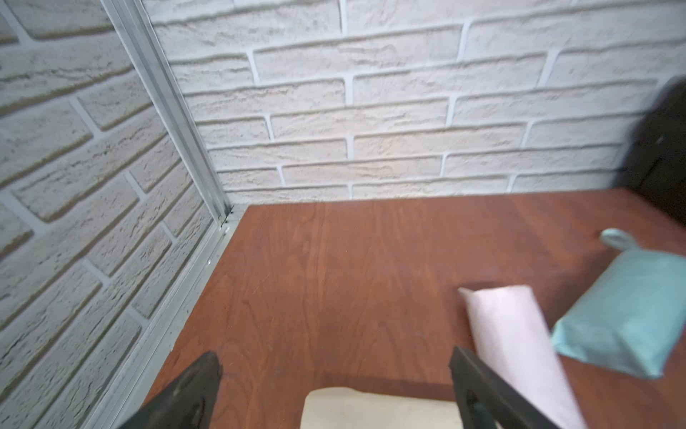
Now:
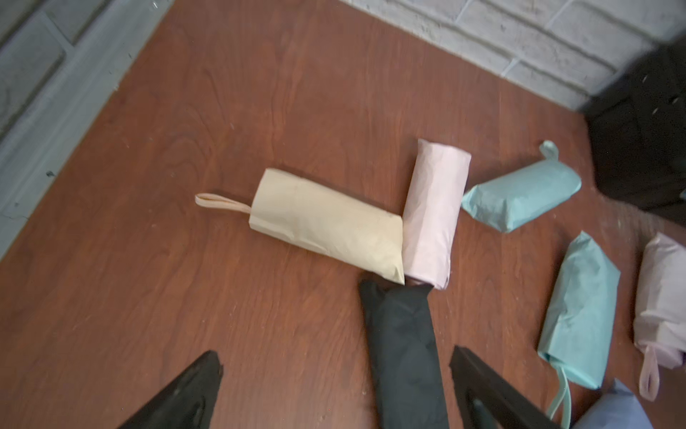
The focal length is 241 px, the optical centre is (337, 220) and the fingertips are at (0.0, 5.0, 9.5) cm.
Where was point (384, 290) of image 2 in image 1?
out of view
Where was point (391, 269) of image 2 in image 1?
out of view
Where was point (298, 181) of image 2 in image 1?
[343, 400]
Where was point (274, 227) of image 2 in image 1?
out of view
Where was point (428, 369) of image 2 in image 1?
out of view
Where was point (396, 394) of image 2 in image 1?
out of view
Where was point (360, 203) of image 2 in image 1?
[426, 407]
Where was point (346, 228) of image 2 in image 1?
out of view
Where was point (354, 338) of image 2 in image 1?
out of view
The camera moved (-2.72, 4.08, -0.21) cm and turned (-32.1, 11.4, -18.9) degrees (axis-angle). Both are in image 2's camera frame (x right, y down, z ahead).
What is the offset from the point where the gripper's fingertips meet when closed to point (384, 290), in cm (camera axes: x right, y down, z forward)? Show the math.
Same point in image 1: out of view, so can't triangulate
Depth by eye: about 25.1 cm
Right of the camera: about 4.9 cm
Down from the camera: about 6.8 cm
From the fingertips = (right, down, depth) - fingertips = (4.9, 6.8, 25.1) - (0.0, 5.0, 9.5) = (4.9, 1.8, 15.6) cm
Between the fingers? no
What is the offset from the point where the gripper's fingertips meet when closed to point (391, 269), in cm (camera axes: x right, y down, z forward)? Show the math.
Same point in image 1: out of view, so can't triangulate
Depth by eye: about 25.0 cm
Right of the camera: about 5.6 cm
Down from the camera: about 4.7 cm
From the fingertips = (right, down, depth) - fingertips = (5.6, 4.7, 25.0) - (0.0, 5.0, 9.5) = (5.6, -0.3, 15.5) cm
Between the fingers? no
